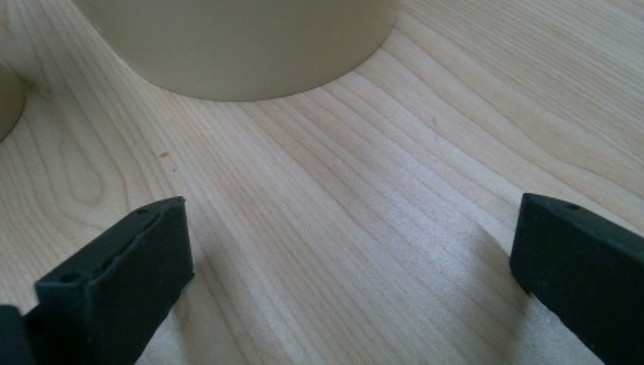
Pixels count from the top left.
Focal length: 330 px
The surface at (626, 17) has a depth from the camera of 14.3cm.
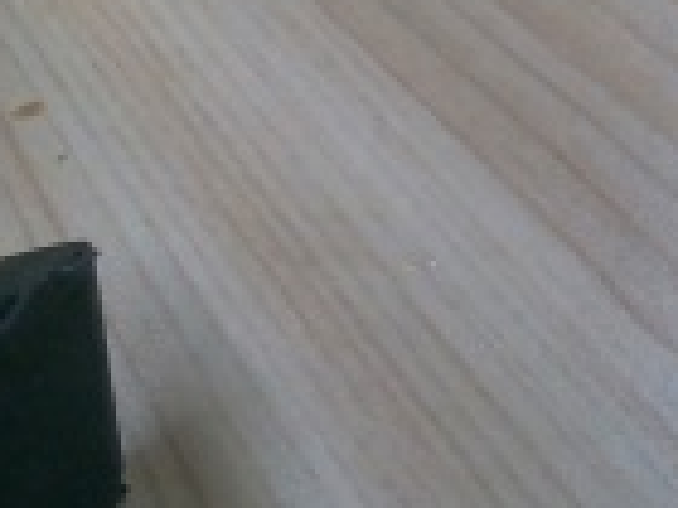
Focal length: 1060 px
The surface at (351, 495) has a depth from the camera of 9.7cm.
